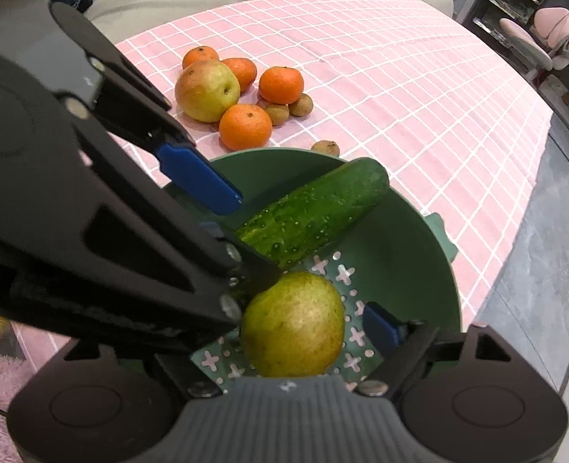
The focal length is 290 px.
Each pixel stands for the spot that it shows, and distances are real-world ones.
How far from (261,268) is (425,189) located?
237 mm

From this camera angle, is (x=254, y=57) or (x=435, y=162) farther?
(x=254, y=57)

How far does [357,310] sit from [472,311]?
0.127 meters

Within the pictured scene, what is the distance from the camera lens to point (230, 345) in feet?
0.638

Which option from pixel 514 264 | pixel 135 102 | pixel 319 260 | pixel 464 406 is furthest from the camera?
pixel 514 264

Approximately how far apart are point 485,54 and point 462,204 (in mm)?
643

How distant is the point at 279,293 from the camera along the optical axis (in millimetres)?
156

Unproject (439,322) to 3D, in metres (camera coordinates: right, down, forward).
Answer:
(0.094, 0.055, 0.152)

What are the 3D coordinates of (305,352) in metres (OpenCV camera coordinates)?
(0.011, 0.064, 0.144)

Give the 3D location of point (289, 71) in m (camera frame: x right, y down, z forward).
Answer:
(0.004, -0.152, 0.245)

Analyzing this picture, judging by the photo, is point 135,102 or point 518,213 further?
point 518,213

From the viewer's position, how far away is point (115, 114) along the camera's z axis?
9.6 centimetres

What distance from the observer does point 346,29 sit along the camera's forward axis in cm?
41.4

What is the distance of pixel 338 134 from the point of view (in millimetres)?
291

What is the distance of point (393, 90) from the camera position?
1.138ft

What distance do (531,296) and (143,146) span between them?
1148 millimetres

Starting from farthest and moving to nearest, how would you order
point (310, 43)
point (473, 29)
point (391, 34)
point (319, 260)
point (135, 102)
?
point (473, 29)
point (391, 34)
point (310, 43)
point (319, 260)
point (135, 102)

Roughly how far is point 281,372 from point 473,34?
1.028m

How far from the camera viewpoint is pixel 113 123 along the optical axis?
10.0 centimetres

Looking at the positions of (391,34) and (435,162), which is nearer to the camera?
(435,162)

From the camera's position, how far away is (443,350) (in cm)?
8.0

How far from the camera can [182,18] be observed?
1.224ft

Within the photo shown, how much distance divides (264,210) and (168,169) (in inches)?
2.47
